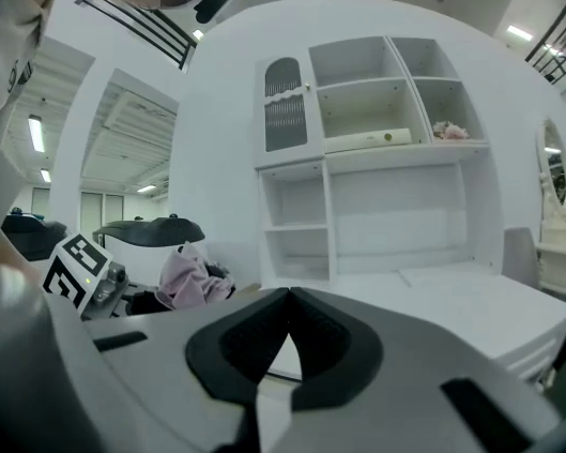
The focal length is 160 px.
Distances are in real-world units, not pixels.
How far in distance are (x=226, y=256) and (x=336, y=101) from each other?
1103 millimetres

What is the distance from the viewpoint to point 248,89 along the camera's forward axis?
0.932 m

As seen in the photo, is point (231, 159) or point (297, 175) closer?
point (297, 175)

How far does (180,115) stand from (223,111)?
0.728m

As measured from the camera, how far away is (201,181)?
1.142m

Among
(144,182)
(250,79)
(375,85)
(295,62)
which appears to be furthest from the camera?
(144,182)

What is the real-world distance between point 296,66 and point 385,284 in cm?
104.0

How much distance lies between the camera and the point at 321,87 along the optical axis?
0.528 meters

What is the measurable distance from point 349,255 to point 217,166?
1.027 m

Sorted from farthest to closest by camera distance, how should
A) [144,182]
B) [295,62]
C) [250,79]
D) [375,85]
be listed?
1. [144,182]
2. [250,79]
3. [295,62]
4. [375,85]

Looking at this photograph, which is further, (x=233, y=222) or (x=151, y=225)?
(x=233, y=222)

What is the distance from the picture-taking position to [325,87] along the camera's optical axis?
20.49 inches

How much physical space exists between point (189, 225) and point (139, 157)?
3681 millimetres

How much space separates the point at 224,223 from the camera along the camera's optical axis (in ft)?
3.473

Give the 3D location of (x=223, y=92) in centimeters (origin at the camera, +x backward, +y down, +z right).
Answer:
(-103.5, -109.1, -50.5)

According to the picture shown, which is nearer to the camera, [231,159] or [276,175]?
[276,175]

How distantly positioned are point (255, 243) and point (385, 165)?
0.807 m

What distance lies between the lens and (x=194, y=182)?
1.183 metres

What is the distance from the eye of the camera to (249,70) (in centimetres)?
92.3

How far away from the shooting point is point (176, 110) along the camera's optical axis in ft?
4.696

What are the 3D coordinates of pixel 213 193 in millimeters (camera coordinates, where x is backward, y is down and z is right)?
(-1091, -232, -499)

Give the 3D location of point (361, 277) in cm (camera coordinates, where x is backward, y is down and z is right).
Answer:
(-68.8, 24.0, 35.5)

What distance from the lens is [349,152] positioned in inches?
20.11
